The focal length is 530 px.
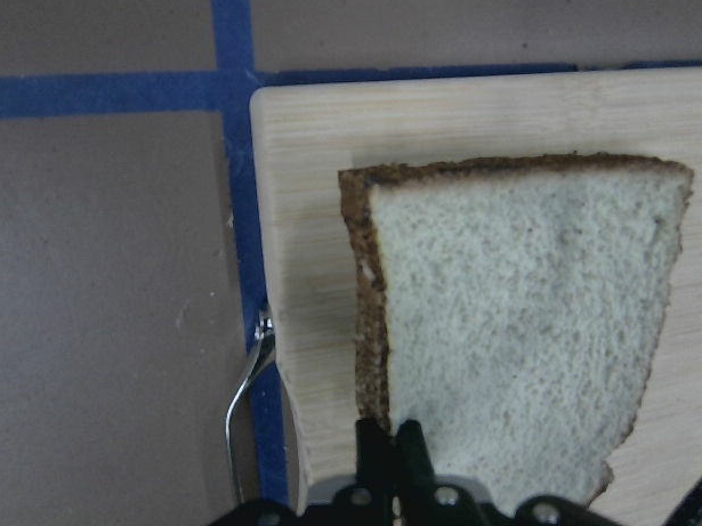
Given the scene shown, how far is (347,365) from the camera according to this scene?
0.170 metres

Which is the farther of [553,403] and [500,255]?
[553,403]

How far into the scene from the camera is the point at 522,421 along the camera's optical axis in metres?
0.172

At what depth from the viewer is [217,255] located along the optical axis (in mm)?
156

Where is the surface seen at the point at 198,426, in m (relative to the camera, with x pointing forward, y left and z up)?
(0.171, 0.049, -0.053)

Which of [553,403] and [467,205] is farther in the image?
[553,403]

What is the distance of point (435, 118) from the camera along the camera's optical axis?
154 mm

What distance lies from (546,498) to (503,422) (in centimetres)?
6.3

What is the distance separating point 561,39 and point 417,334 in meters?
0.102

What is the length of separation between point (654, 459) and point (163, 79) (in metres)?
0.247

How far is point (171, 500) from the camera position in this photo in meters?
0.177

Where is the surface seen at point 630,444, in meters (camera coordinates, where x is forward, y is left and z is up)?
(0.226, -0.119, -0.077)

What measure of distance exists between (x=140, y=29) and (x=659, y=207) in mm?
157

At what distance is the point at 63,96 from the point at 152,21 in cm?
2.9

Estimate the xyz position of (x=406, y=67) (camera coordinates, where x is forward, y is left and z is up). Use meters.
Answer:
(0.154, -0.016, 0.057)

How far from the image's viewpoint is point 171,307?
15.7cm

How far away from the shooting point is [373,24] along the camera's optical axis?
0.148m

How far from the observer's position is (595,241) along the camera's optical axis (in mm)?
162

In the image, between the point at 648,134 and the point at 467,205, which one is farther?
the point at 648,134

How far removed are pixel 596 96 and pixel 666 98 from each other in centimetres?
2.8

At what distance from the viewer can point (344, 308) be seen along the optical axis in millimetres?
163
